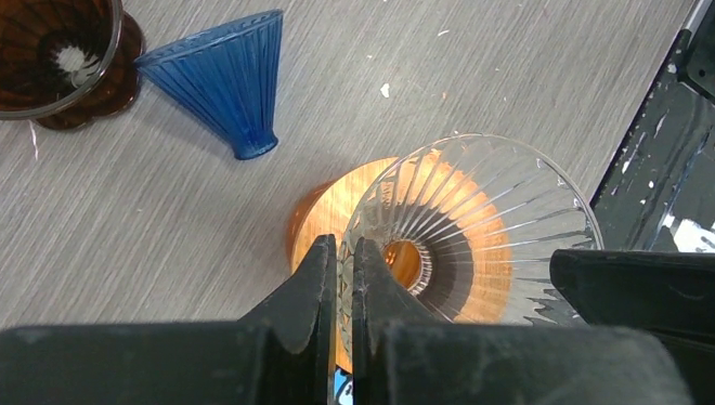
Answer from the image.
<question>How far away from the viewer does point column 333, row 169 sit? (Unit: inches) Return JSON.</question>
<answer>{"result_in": 13.4}</answer>
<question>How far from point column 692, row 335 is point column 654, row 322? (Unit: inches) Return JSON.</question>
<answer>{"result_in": 0.4}</answer>
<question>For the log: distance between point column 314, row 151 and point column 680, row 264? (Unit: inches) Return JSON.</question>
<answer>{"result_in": 9.7}</answer>
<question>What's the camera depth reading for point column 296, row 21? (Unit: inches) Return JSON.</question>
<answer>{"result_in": 13.2}</answer>
